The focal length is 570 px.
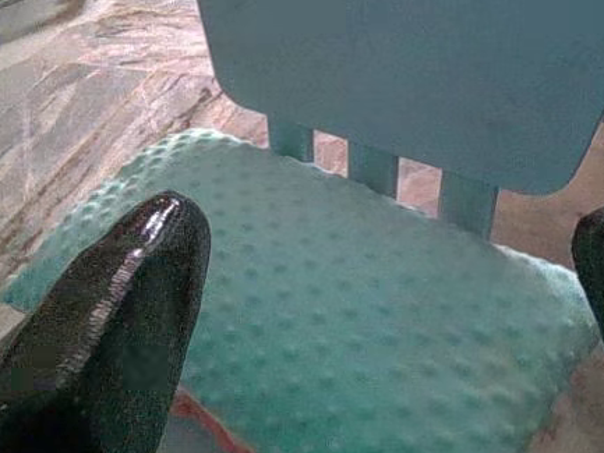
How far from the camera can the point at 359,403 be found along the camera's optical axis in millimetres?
347

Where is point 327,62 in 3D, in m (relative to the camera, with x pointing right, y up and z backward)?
(0.021, 0.141, -0.477)

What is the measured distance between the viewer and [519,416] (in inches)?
13.50

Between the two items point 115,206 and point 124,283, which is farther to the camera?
point 115,206

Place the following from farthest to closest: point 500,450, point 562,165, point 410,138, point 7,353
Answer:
point 410,138 → point 562,165 → point 500,450 → point 7,353

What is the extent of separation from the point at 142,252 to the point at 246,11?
460 millimetres

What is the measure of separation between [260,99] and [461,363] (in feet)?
1.048

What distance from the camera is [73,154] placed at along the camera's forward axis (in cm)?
139.1

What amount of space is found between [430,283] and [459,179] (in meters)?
0.120

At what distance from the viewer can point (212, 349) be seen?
0.396m

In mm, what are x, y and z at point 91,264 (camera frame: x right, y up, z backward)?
(-27, -5, -77)

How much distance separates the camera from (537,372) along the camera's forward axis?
14.07 inches

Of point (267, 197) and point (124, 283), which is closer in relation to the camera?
point (124, 283)

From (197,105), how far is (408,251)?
1.130m

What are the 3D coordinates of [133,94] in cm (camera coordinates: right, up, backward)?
(-44.5, 35.3, -152.1)

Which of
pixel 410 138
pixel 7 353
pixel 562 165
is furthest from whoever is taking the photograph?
pixel 410 138

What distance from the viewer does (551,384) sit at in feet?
1.174

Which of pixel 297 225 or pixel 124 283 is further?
pixel 297 225

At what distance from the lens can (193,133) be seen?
23.05 inches

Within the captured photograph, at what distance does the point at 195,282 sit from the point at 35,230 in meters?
1.257

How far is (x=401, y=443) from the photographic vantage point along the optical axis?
13.11 inches

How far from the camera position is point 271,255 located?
0.416 metres

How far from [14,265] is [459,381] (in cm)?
106.0
